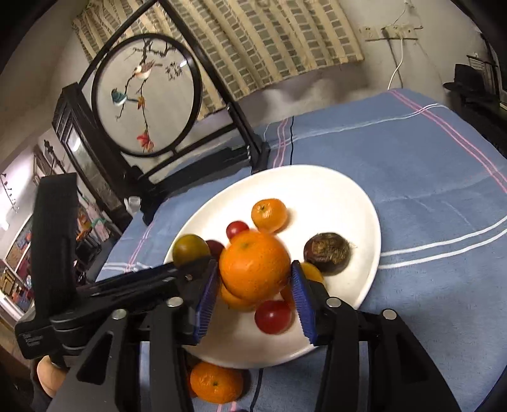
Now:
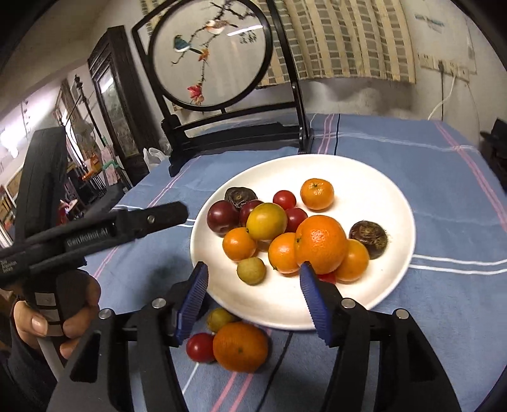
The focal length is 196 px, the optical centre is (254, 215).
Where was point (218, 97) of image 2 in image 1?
[165, 140]
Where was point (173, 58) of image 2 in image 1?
[116, 112]
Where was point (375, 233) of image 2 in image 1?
[330, 247]
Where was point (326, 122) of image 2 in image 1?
[279, 130]
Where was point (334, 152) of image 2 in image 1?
[290, 160]
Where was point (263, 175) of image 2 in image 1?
[219, 206]
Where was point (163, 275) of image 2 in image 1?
hidden
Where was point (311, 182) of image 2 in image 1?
[259, 205]
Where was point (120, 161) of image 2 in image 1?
[107, 215]
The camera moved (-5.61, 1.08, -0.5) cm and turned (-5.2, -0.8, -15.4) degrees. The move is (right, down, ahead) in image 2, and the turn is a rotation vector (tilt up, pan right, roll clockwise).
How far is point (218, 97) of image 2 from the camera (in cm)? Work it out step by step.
In image 1: (165, 140)
Lens distortion: too large to triangulate
Estimated depth: about 36.5 cm
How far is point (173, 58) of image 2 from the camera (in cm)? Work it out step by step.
In image 1: (116, 112)
Lens distortion: too large to triangulate
Estimated depth: about 30.5 cm
